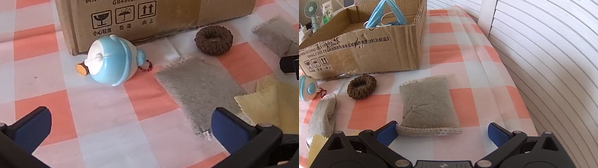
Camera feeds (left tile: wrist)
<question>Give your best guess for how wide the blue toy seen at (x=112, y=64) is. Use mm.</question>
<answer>47 mm.</answer>
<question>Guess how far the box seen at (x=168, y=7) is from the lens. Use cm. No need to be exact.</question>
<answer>27 cm.</answer>
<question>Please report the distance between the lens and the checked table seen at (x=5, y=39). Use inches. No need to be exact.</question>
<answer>12 in.</answer>
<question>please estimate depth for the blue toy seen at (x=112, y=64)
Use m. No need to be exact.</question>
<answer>0.22 m.</answer>
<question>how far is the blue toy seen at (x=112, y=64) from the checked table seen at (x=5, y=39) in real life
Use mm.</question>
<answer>165 mm.</answer>
